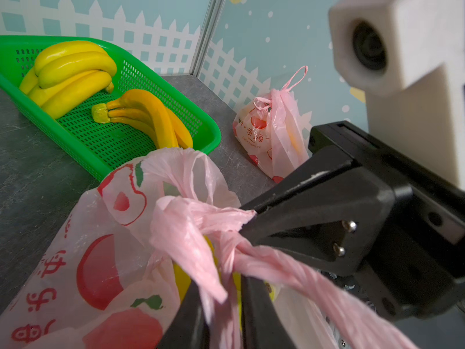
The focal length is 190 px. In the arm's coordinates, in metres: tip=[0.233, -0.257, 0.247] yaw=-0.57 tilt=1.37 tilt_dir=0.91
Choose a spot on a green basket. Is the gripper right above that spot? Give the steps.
Green basket: at (101, 146)
Spot straight below the gripper: (225, 279)
Offset right in the image ≈ -0.182 m
Offset up in the image ≈ 0.285 m
Image right, in the arm's axes = (cos(yaw), sin(yaw)) = (cos(-0.57), sin(-0.57)) = (0.842, -0.540)
Image up, in the arm's axes = (-sin(yaw), cos(yaw)) = (0.540, 0.842)
Move = offset right × image right + offset up × image up = -0.182 × (0.842, -0.540) + 0.285 × (0.540, 0.842) = (0.001, 0.338) m
Target = tip + move = (0.233, -0.257) + (0.001, 0.338) = (0.234, 0.081) m
Distance to move = √(0.001² + 0.338²) = 0.338 m
Lined up (within 0.02 m)? 0.338 ≥ 0.02, so no
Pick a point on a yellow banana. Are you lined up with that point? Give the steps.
Yellow banana: at (70, 64)
Spot straight below the gripper: (225, 279)
Offset right in the image ≈ -0.261 m
Offset up in the image ≈ 0.341 m
Image right, in the arm's axes = (cos(yaw), sin(yaw)) = (cos(-0.57), sin(-0.57)) = (0.842, -0.540)
Image up, in the arm's axes = (-sin(yaw), cos(yaw)) = (0.540, 0.842)
Move = offset right × image right + offset up × image up = -0.261 × (0.842, -0.540) + 0.341 × (0.540, 0.842) = (-0.036, 0.428) m
Target = tip + move = (0.233, -0.257) + (-0.036, 0.428) = (0.197, 0.171) m
Distance to move = √((-0.036)² + 0.428²) = 0.430 m
Lined up (within 0.02 m)? 0.430 ≥ 0.02, so no
